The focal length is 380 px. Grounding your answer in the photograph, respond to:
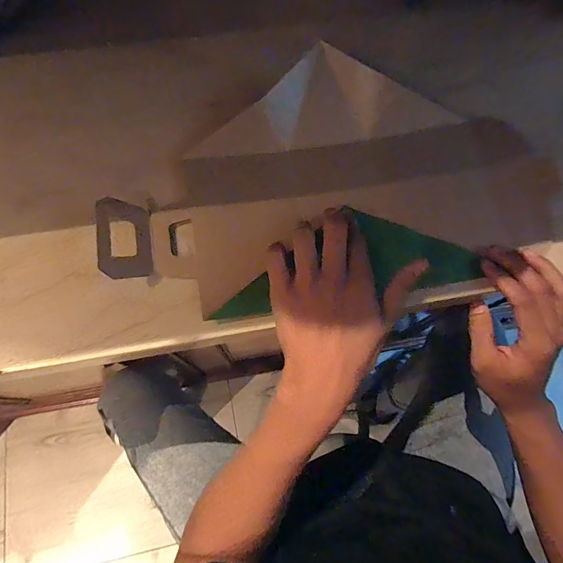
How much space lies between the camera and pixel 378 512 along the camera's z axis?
0.42 m

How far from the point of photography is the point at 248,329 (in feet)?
1.05

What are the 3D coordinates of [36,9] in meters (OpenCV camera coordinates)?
(-0.274, -0.304, 0.423)

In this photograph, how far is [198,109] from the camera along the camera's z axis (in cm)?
40.6

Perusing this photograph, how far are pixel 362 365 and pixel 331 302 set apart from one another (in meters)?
0.05

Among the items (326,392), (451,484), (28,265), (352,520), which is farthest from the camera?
(451,484)

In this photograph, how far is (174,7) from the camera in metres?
0.49

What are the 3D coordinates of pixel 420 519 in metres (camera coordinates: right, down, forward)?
(0.153, 0.262, 0.416)

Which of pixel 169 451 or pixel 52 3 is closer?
pixel 52 3

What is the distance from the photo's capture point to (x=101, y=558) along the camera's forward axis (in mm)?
961

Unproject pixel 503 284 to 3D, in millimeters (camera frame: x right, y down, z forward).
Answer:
(197, 2, 336)

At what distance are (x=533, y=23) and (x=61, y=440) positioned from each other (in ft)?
4.10

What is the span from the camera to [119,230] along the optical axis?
1.058 ft

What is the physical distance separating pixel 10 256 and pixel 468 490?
1.927 feet

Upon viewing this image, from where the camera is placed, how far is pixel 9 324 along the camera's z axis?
32.1cm

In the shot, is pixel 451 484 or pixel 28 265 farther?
pixel 451 484

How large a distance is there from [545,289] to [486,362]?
83mm

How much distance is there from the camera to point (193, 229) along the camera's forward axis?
34.9 centimetres

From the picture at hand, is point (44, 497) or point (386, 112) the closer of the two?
point (386, 112)

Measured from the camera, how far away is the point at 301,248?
30.7 centimetres

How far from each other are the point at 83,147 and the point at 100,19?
0.20m

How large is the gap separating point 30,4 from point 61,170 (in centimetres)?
21.5

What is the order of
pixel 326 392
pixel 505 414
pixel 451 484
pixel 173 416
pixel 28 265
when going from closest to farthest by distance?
1. pixel 326 392
2. pixel 28 265
3. pixel 505 414
4. pixel 451 484
5. pixel 173 416
